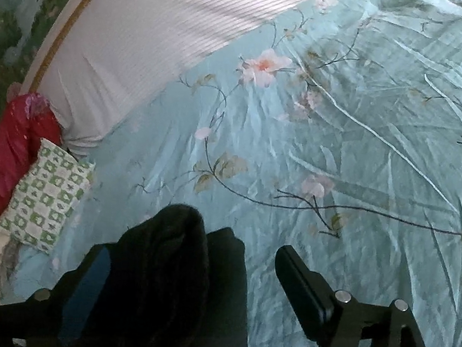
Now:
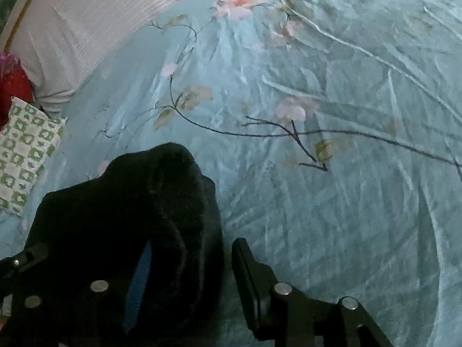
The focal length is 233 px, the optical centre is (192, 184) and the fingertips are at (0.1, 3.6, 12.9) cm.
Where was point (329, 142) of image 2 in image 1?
[341, 215]
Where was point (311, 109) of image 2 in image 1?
[329, 187]
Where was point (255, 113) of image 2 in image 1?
[284, 187]
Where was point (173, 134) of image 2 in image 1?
[213, 200]
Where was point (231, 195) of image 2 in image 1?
[267, 254]
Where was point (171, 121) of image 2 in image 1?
[211, 186]
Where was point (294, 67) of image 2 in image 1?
[315, 144]
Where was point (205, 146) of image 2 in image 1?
[244, 213]
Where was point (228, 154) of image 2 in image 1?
[264, 222]
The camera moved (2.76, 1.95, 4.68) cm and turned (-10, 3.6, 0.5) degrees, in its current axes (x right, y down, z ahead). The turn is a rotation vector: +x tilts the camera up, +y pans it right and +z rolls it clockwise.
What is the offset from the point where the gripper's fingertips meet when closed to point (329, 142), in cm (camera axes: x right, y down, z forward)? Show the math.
In image 1: (341, 215)
Lens distortion: too large to triangulate
Estimated depth ≈ 11.3 cm
Right of the camera ≈ 7.7 cm
Down from the camera ≈ -2.4 cm
Offset = (right, down, depth) - fingertips = (7.7, -2.4, 11.3) - (0.1, 3.6, 12.9) = (7.6, -6.0, -1.6) cm
Would the fingertips close on that exact spot? no
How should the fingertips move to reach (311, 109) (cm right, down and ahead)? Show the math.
In image 1: (329, 187)
Lens distortion: too large to triangulate
Estimated depth ≈ 13.2 cm
Right of the camera ≈ 7.8 cm
Down from the camera ≈ -4.9 cm
Offset = (right, down, depth) - fingertips = (7.8, -4.9, 13.2) - (0.1, 3.6, 12.9) = (7.7, -8.5, 0.3) cm
Would the fingertips close on that exact spot? no
